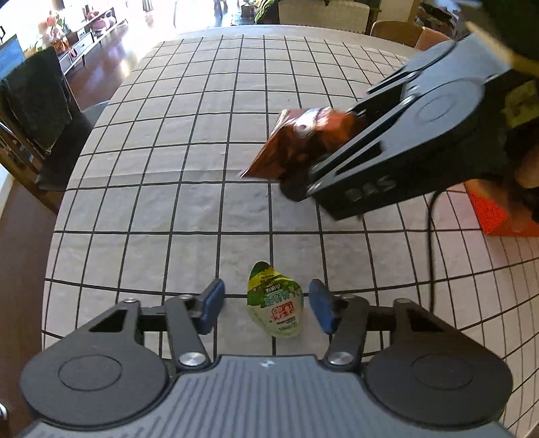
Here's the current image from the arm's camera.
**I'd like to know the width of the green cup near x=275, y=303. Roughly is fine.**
3 centimetres

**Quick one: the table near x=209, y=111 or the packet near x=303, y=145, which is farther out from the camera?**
the table

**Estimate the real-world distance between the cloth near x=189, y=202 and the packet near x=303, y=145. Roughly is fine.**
11 centimetres

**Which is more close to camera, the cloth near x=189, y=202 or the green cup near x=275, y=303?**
the green cup

